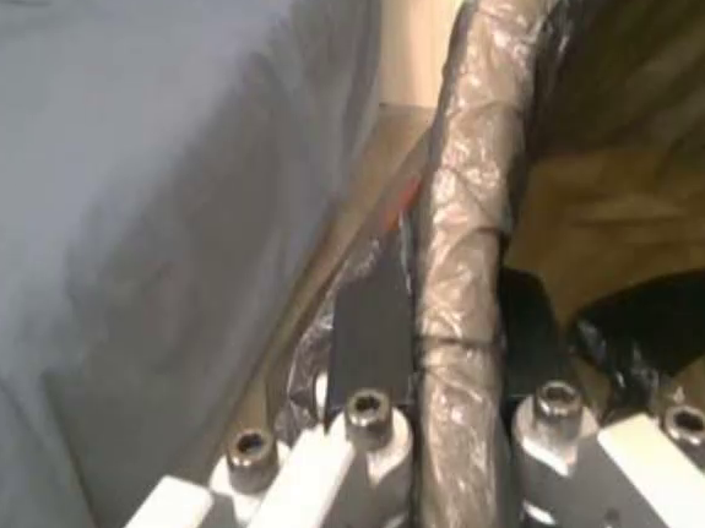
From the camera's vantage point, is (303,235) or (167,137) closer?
(167,137)

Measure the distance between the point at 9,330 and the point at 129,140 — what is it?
0.155 m

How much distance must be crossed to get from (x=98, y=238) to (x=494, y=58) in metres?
0.369

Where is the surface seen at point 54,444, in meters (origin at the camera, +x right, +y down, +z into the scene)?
(-0.185, 0.084, 0.384)

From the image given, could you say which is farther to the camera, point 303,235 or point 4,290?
point 303,235

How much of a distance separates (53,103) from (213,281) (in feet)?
0.613

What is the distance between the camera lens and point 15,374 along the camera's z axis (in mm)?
373

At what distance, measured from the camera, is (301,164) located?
0.641 m

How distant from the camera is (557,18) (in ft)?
0.427

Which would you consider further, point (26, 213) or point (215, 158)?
point (215, 158)

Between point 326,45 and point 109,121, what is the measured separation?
260 millimetres

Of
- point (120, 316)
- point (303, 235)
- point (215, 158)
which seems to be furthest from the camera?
point (303, 235)

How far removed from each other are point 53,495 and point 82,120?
242mm

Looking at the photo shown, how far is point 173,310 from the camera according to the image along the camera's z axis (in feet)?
1.573

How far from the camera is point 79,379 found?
0.402 metres

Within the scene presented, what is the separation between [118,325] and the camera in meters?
0.429

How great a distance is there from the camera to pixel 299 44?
627 millimetres

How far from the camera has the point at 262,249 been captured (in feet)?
1.948

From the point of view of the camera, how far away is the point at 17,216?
0.441m

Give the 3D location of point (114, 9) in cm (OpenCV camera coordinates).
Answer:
(-25.4, -20.5, 65.1)

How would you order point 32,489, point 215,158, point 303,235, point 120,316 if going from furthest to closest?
point 303,235 → point 215,158 → point 120,316 → point 32,489

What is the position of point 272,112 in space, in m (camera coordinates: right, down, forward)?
(-0.076, -0.110, 0.586)

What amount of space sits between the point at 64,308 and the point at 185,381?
4.93 inches
